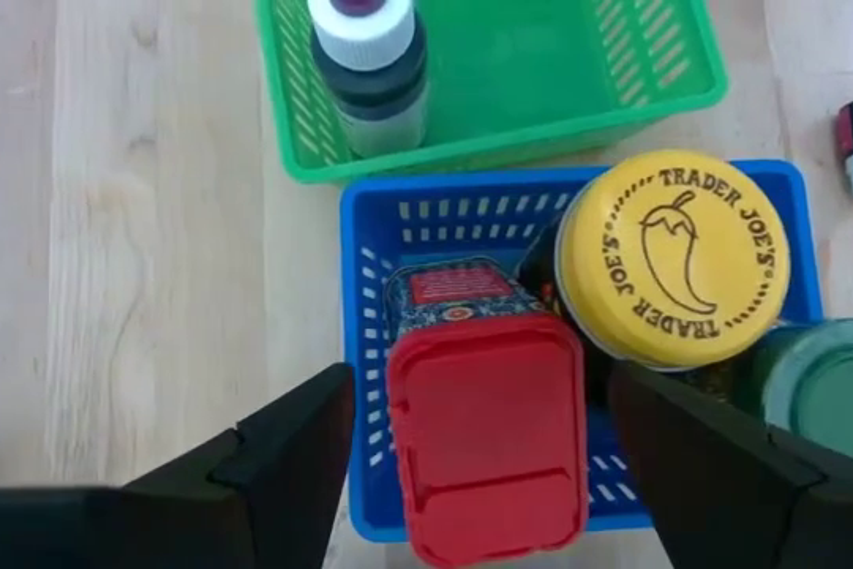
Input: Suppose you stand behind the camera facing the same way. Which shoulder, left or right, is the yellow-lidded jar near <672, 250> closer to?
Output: right
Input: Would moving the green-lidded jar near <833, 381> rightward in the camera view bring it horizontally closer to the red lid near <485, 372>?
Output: no
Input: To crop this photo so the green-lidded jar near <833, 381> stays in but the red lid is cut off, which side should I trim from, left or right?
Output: left
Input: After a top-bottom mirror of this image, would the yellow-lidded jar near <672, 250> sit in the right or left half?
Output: right
